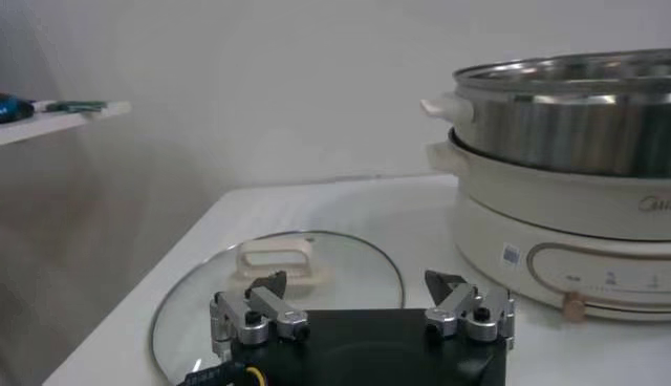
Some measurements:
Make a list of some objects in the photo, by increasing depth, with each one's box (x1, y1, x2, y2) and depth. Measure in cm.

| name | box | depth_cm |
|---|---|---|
| stainless steel steamer pot | [421, 49, 671, 178] | 24.8 |
| white electric cooker | [428, 134, 671, 321] | 29.0 |
| glass pot lid | [150, 231, 405, 384] | 39.0 |
| white shelf | [0, 102, 131, 145] | 44.7 |

